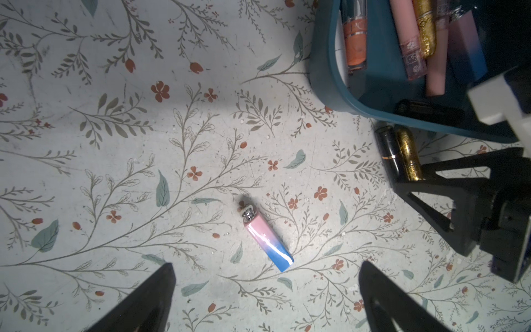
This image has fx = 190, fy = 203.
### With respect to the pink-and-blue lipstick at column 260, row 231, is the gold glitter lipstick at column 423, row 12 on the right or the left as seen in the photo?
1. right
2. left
1. right

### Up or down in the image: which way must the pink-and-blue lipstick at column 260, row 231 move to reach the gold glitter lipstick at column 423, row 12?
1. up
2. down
1. up

